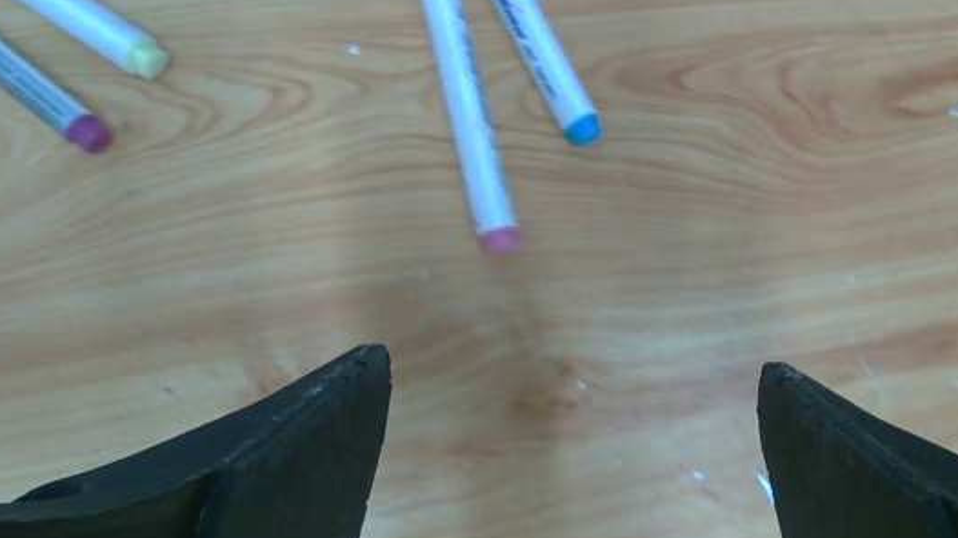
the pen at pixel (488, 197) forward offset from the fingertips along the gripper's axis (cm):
8.5
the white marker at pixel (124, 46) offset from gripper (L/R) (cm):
left 13.9
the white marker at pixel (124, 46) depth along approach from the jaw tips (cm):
10.8
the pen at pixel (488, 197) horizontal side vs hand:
left
